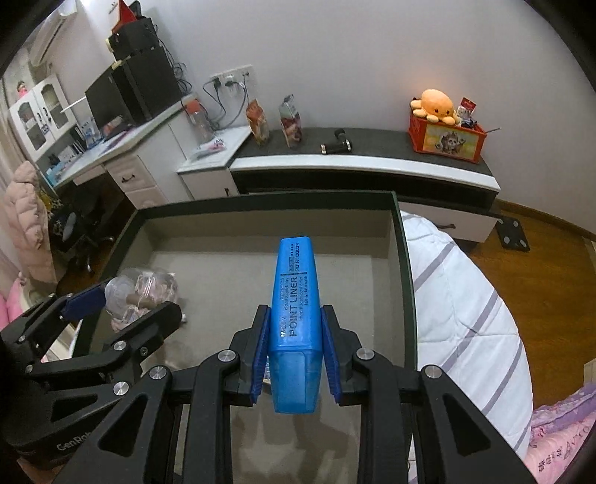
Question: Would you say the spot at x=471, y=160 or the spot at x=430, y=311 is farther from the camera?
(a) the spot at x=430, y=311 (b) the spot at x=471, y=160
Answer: b

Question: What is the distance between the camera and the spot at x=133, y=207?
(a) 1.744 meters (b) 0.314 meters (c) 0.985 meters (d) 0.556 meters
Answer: a

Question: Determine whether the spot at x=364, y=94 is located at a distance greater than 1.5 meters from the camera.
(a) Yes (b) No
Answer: b

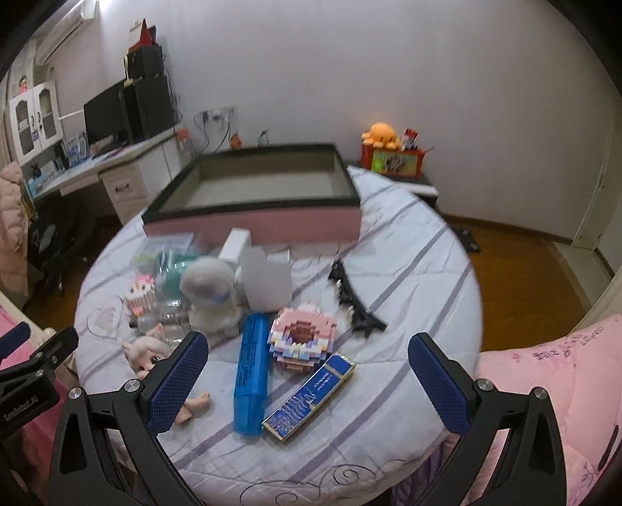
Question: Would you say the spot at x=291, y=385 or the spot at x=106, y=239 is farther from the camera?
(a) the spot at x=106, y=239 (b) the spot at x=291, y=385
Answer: a

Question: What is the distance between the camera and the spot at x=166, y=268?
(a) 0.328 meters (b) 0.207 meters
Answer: b

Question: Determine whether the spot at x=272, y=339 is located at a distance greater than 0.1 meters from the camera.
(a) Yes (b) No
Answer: a

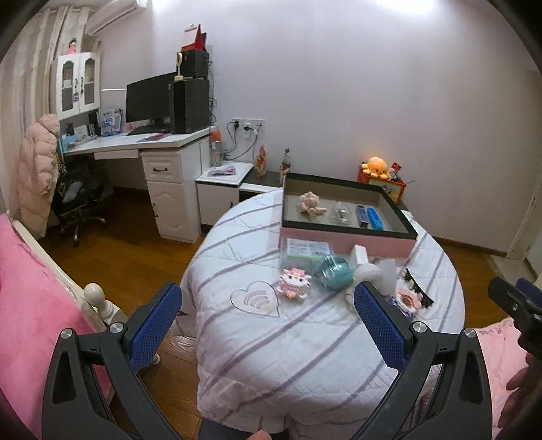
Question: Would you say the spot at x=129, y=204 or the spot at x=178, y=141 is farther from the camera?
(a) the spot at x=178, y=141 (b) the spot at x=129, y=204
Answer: b

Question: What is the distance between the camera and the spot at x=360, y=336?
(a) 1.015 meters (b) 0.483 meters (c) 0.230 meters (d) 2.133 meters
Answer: c

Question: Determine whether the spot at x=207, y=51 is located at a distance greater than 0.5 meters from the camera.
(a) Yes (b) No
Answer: a

